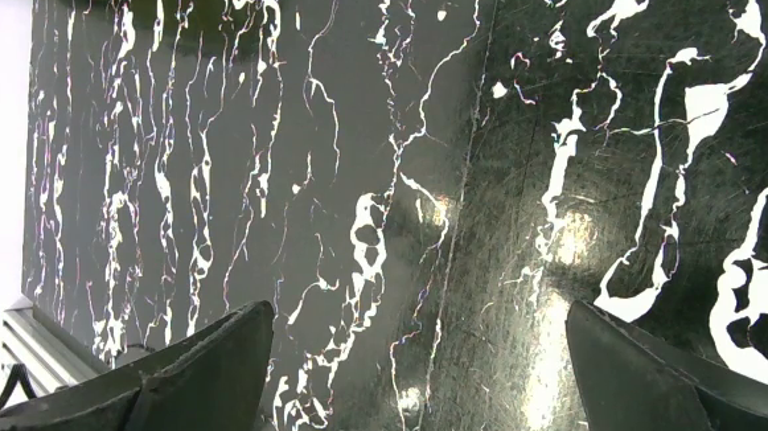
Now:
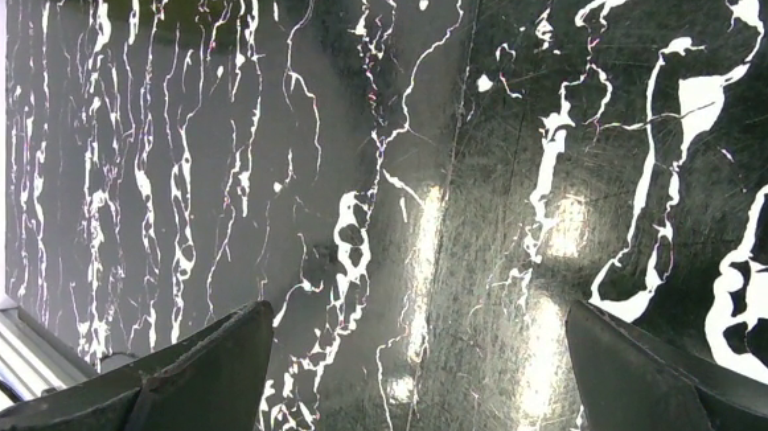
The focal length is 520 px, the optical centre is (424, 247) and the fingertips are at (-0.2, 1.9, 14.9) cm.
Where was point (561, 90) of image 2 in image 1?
[572, 97]
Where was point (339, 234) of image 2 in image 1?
[355, 234]
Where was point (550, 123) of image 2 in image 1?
[562, 128]
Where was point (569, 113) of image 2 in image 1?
[580, 118]
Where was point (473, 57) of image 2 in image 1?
[489, 65]
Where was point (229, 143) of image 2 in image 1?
[249, 146]
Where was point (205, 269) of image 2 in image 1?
[222, 268]
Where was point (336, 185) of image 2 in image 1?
[354, 187]
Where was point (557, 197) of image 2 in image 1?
[568, 198]
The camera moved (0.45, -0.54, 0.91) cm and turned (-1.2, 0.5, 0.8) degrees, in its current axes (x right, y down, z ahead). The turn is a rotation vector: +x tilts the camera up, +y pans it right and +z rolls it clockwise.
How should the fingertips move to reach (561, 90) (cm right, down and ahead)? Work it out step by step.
In image 1: (572, 97)
Lens distortion: small
With the camera's turn undone = (572, 97) rotated by (1.2, -0.5, -0.8) degrees = (566, 83)
Shift in y = 83 − 90 = -7 px, too small to triangulate
Depth by eye ≈ 18.8 cm
Right of the camera = (x − centre x) × depth / focal length = (561 − 424) × 18.8 / 520 = 5.0 cm
Down from the camera = (y − centre y) × depth / focal length = (90 − 247) × 18.8 / 520 = -5.7 cm
Offset = (right, down, depth) − fingertips = (5.0, -5.7, 18.8) − (-0.2, 1.9, 14.9) = (5.2, -7.6, 3.9) cm
Between the fingers? no
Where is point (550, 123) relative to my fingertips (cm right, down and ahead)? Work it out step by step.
In image 1: (562, 128)
Lens distortion: small
With the camera's turn undone = (562, 128) rotated by (1.2, -0.5, -0.8) degrees = (556, 115)
Shift in y = 115 − 123 = -8 px, too small to triangulate
Depth by eye ≈ 19.1 cm
Right of the camera = (x − centre x) × depth / focal length = (550 − 424) × 19.1 / 520 = 4.6 cm
Down from the camera = (y − centre y) × depth / focal length = (123 − 247) × 19.1 / 520 = -4.6 cm
Offset = (right, down, depth) − fingertips = (4.6, -4.6, 19.1) − (-0.2, 1.9, 14.9) = (4.8, -6.5, 4.2) cm
Between the fingers? no
